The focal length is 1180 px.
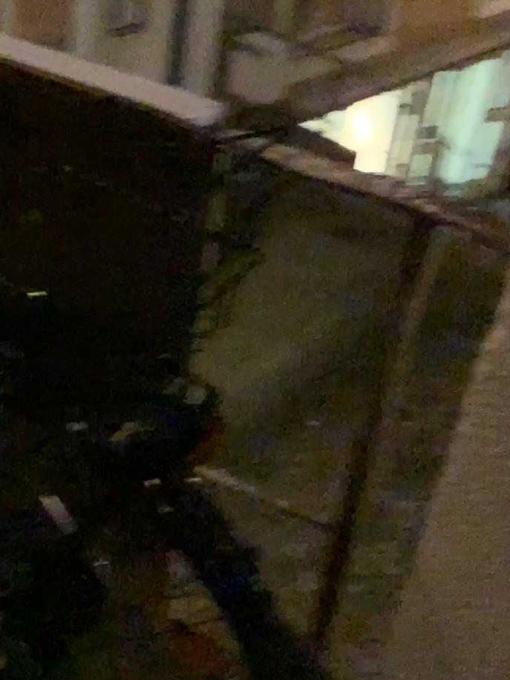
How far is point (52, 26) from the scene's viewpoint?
4.53ft

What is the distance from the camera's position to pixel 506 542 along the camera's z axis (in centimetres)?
106

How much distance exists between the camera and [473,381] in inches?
39.8

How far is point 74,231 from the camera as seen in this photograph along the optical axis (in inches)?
58.2

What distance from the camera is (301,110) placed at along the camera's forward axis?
3.98ft

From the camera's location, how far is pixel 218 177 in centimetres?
130

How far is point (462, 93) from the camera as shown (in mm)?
878

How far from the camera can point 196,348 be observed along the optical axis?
1199mm
